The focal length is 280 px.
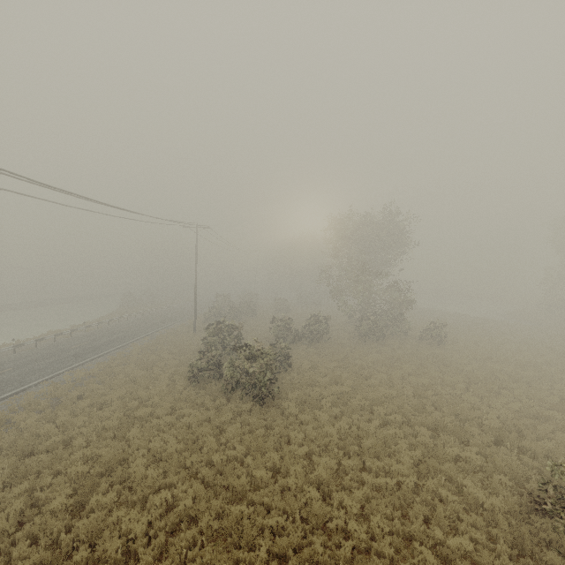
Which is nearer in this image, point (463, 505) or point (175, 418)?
point (463, 505)

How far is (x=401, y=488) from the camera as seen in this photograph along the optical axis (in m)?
9.10

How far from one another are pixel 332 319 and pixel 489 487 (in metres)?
30.2

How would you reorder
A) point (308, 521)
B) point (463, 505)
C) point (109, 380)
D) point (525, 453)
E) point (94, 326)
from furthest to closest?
point (94, 326) → point (109, 380) → point (525, 453) → point (463, 505) → point (308, 521)

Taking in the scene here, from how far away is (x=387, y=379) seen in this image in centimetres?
1862

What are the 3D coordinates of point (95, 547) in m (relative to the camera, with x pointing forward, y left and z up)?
(7.53, 4.98, -7.07)

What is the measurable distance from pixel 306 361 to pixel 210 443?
427 inches

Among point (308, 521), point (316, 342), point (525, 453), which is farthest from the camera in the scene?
point (316, 342)

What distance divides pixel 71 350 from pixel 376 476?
26063 mm

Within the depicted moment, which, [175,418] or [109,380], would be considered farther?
[109,380]

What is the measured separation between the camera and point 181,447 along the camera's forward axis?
11.0m

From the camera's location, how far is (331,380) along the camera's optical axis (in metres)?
18.0

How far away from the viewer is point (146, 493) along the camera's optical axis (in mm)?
9047

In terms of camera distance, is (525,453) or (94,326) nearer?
(525,453)

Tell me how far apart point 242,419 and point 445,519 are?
8.49 meters

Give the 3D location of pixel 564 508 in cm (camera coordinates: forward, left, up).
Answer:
(679, -678, -544)

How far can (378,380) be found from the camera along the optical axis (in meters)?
18.2

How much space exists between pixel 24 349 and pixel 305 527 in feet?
99.1

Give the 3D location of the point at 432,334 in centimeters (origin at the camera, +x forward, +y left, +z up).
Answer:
(2694, -1427, -492)
